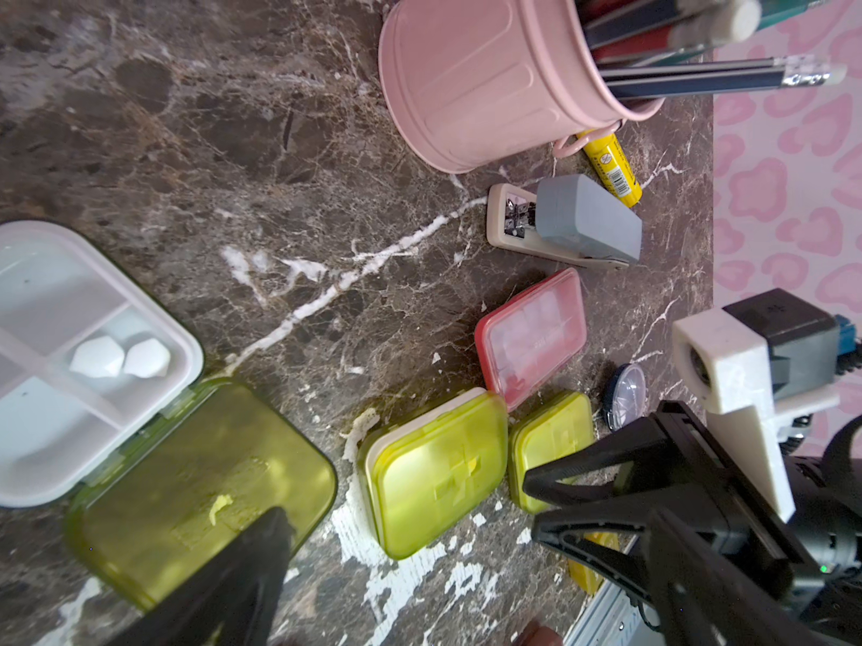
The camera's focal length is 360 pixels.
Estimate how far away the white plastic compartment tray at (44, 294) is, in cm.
11.3
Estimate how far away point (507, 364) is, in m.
0.249
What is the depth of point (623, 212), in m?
0.261
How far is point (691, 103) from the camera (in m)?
0.478
